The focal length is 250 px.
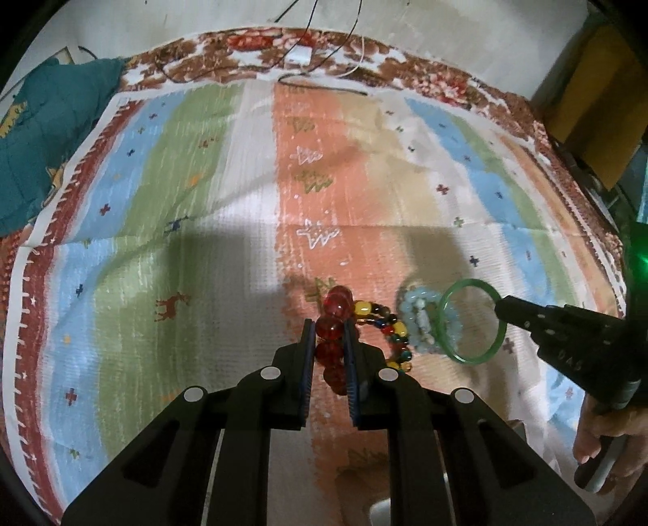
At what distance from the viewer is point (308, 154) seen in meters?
0.310

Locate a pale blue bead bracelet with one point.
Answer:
(417, 320)

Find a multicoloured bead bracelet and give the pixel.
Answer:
(385,324)

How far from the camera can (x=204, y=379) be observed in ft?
0.528

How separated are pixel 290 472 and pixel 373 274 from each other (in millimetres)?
191

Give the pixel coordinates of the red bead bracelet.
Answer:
(334, 324)

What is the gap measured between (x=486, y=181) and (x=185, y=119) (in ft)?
1.754

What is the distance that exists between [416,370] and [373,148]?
314 mm

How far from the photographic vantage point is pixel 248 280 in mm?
211

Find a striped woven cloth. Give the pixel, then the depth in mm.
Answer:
(227, 194), 245 mm

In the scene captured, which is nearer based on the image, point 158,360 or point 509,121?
point 158,360

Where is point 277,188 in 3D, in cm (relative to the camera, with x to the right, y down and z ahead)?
(-5.4, -8.4, 25.0)

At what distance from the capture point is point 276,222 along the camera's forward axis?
0.245 metres

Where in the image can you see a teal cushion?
(49, 138)

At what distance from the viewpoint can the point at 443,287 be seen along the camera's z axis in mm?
248

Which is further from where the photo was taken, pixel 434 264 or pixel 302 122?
pixel 302 122

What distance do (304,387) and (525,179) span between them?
2.281ft

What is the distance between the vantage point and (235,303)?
0.198 metres

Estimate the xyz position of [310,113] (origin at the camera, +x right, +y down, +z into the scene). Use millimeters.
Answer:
(-30, -256, 358)

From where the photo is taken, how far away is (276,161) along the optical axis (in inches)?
11.46

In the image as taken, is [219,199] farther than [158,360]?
Yes

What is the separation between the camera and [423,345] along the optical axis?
0.211m
